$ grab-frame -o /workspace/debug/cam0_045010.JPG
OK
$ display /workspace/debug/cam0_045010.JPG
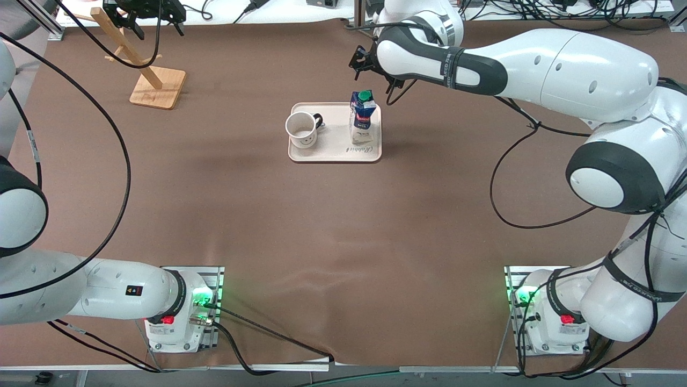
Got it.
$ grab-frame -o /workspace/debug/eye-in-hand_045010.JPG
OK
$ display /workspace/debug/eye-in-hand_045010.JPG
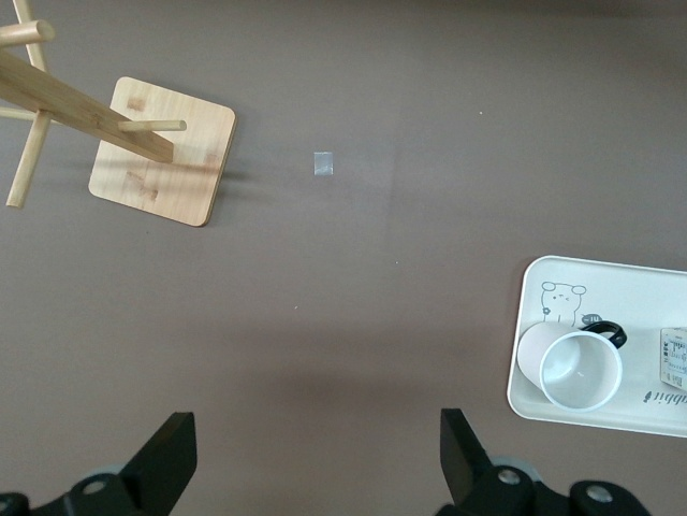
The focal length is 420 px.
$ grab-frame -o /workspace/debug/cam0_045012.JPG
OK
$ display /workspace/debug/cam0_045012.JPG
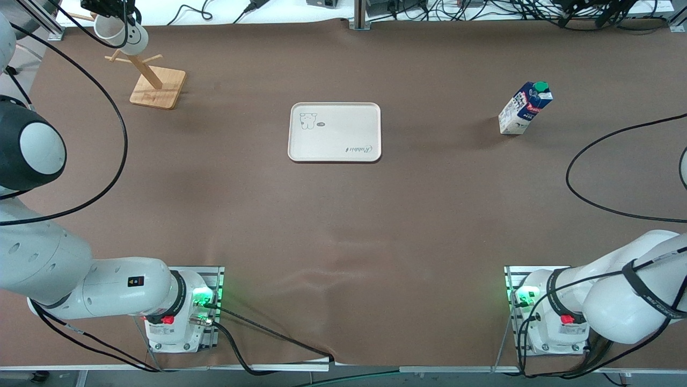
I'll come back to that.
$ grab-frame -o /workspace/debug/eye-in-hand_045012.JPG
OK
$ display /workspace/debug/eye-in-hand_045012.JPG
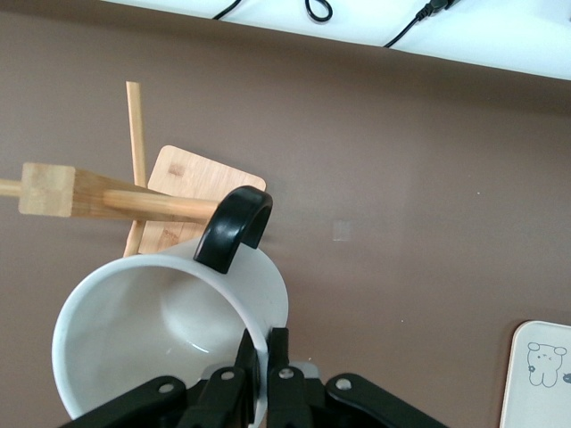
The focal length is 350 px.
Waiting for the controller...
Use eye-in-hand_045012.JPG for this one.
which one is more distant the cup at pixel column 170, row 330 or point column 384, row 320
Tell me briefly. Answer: It would be point column 384, row 320.
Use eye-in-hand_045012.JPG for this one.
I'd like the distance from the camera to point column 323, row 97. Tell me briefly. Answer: It's about 51.5 centimetres away.
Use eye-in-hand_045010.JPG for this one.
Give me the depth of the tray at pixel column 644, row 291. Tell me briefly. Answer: Estimated at 54.9 centimetres.
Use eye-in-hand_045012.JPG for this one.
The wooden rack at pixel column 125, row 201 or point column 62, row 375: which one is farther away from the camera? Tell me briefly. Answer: The wooden rack at pixel column 125, row 201, I'd say.
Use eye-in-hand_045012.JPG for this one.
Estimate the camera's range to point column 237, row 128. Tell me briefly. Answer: That's 50.8 centimetres.
